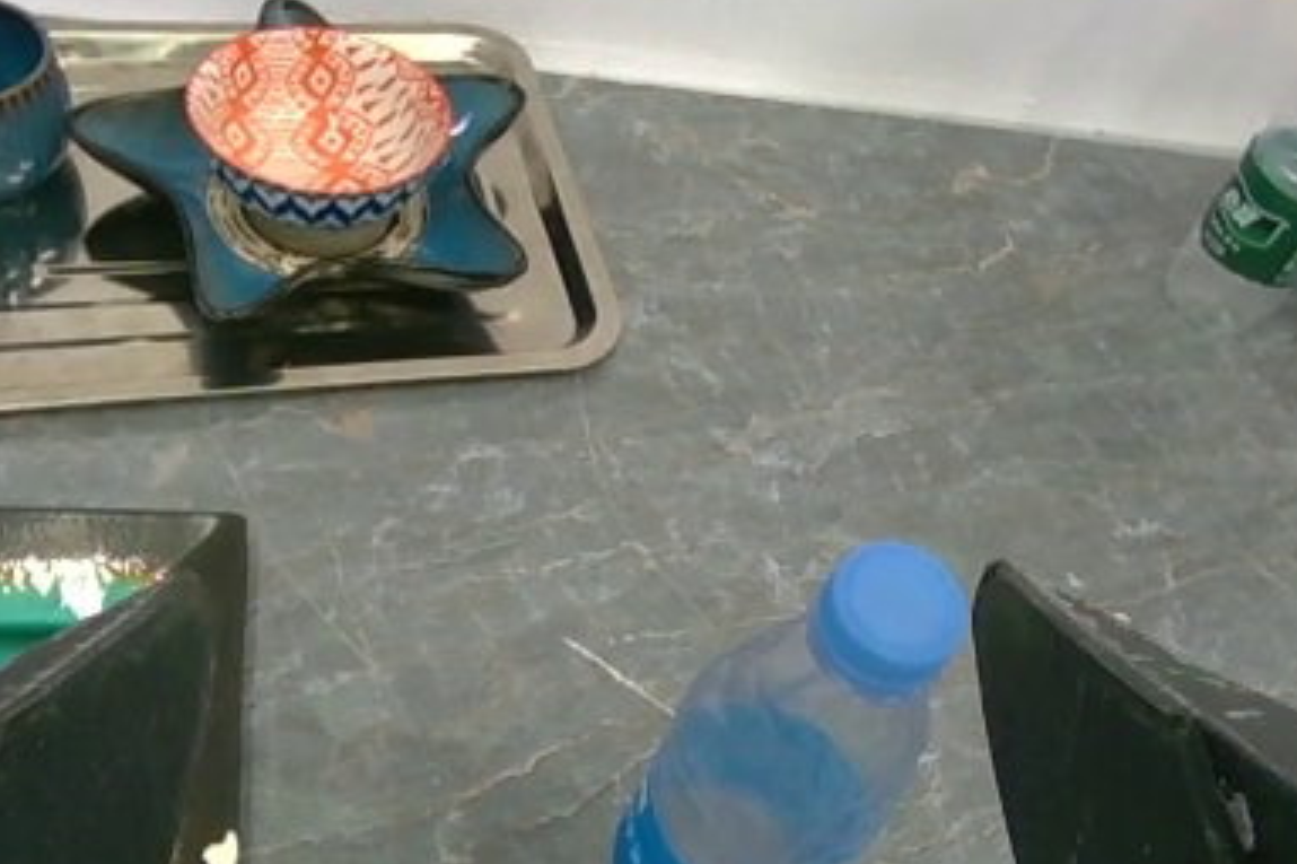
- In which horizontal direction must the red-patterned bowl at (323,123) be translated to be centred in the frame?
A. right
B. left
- A
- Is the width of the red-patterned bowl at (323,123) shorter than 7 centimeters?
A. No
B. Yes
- A
